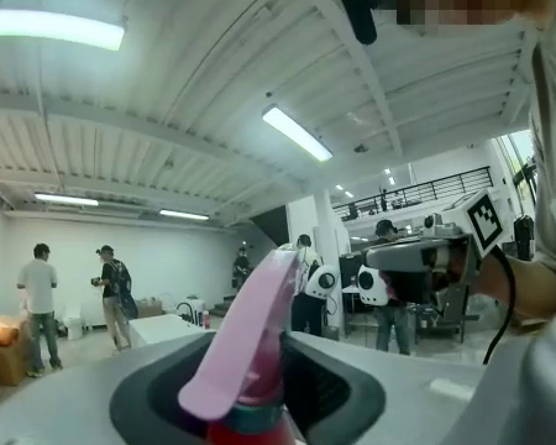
In camera coordinates, the point at (304, 224) has a depth of 4.4 m.
The point at (220, 190) is at a depth of 3.7 m.
Looking through the camera, the point at (132, 268) is about 3.3 m away.
